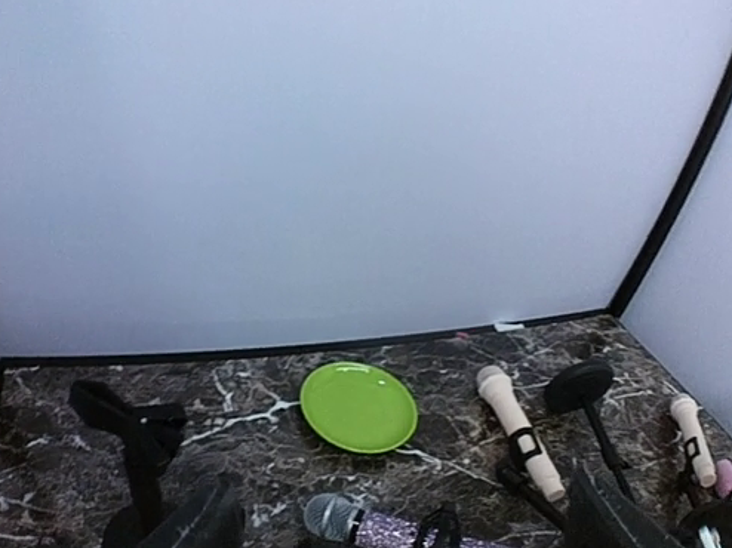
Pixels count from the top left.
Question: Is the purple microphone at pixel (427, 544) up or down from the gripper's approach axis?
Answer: down

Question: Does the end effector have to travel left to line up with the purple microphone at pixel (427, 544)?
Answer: no

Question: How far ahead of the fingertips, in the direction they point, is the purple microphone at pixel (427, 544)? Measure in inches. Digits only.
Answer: 8

